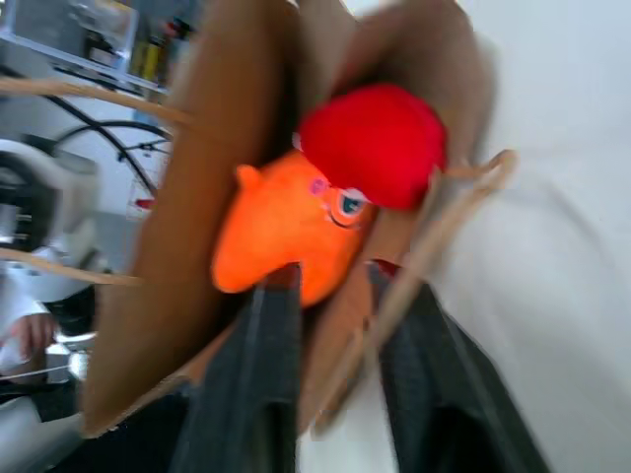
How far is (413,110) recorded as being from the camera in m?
0.151

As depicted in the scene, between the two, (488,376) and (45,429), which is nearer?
(488,376)

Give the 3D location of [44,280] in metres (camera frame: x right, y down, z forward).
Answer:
(-0.197, 0.033, 0.286)

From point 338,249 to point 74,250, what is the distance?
0.222 meters

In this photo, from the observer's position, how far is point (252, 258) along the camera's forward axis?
6.84 inches

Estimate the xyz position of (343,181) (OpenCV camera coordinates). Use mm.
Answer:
(14, -23, 163)

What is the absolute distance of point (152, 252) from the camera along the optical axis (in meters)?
0.149

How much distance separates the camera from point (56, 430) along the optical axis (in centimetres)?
35.0

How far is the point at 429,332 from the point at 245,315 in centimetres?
3.3

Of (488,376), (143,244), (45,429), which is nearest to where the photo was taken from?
(488,376)

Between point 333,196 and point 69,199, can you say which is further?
point 69,199

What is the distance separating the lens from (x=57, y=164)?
24.1 cm

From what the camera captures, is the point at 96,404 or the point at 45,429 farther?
the point at 45,429

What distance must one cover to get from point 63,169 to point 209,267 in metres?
0.134

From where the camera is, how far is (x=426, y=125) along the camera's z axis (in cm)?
15.0

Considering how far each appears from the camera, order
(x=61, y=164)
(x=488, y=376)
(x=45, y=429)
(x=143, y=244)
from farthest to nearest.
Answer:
(x=45, y=429) > (x=61, y=164) > (x=143, y=244) > (x=488, y=376)

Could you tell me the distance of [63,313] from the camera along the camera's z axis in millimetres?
314

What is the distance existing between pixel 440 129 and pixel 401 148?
0.017 meters

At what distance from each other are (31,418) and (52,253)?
0.170 metres

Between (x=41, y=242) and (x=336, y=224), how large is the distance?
16.3 centimetres

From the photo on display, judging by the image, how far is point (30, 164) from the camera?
0.220 m

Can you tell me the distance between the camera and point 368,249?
18.1cm

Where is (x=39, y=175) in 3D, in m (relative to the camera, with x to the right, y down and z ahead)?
(-0.154, -0.034, 0.220)
